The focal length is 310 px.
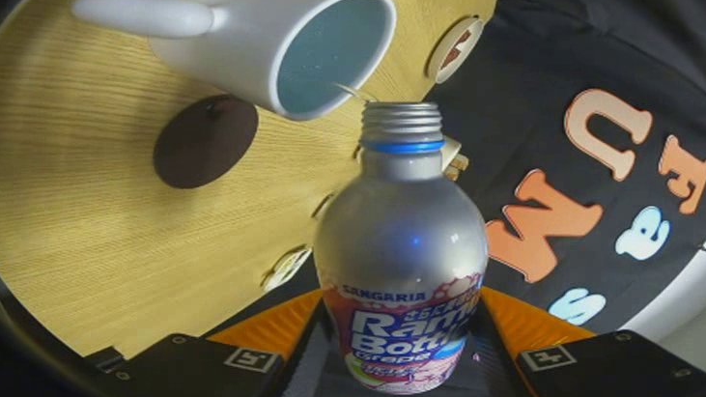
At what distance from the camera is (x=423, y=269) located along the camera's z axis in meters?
0.093

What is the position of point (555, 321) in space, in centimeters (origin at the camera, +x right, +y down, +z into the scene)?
(7.5, 5.7, 9.2)

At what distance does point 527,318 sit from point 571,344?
30 millimetres

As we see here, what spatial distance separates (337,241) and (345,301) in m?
0.027

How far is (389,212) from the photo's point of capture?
0.096 m

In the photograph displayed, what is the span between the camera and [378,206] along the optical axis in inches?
3.87

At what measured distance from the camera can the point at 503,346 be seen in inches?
3.36

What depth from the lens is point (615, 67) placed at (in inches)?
20.54

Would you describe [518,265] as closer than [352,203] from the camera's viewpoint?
No

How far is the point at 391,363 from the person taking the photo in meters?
0.114

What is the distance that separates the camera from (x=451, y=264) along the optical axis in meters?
0.094

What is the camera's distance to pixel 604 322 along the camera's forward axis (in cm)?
70.9

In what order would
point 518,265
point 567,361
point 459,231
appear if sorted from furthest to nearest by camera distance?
point 518,265 > point 459,231 > point 567,361

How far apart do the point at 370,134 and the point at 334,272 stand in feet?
0.181

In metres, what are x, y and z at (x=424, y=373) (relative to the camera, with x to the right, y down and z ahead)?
(0.029, 0.095, 0.120)

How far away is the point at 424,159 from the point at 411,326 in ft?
0.222

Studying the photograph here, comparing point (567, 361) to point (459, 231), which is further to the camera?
point (459, 231)
